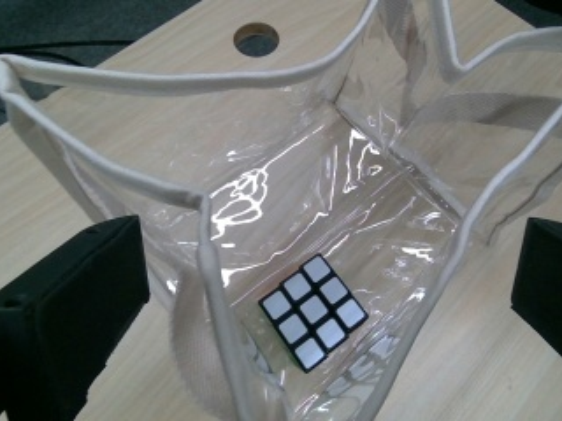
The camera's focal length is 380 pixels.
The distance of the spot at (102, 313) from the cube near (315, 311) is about 19.5 centimetres.
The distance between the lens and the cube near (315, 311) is 25.4 centimetres.
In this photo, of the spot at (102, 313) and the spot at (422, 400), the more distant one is the spot at (422, 400).
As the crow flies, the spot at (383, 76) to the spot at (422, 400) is 30.9 centimetres.
